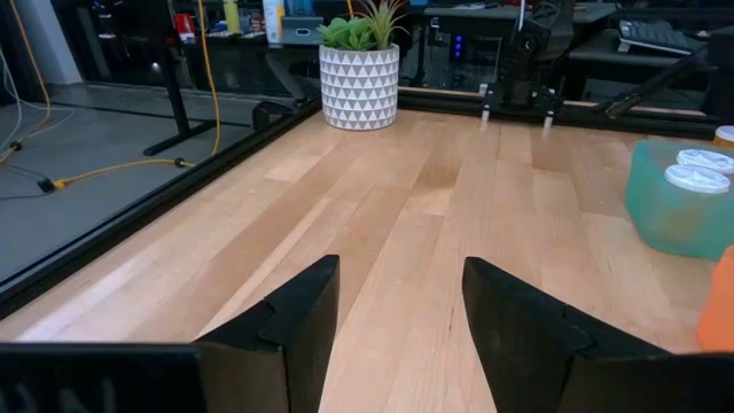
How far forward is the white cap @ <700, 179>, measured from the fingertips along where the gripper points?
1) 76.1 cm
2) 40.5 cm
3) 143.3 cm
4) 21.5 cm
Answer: 4
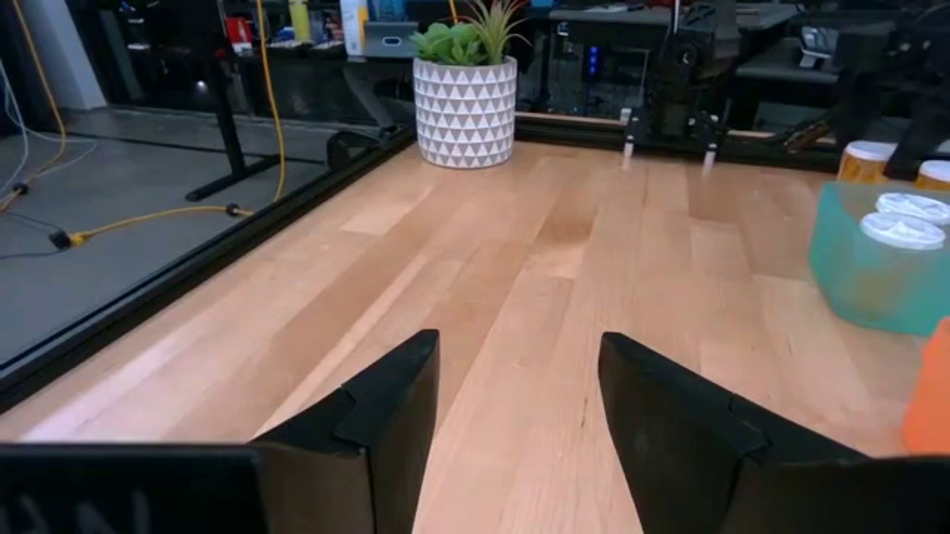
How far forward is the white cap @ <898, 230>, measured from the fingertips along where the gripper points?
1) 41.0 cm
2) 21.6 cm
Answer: 2
